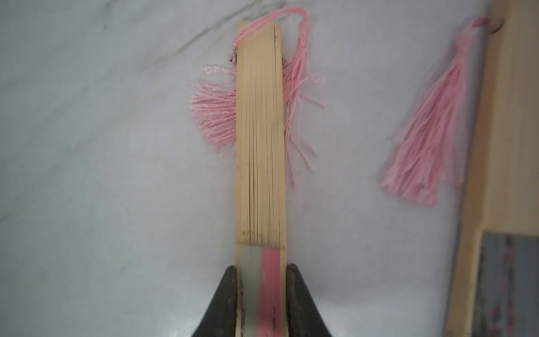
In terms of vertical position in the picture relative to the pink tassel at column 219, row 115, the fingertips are further down.
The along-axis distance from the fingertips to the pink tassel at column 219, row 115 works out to 3.9 cm.
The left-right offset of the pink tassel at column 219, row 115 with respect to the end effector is 2.4 cm to the left.
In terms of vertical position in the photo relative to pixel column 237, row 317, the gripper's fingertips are further up.
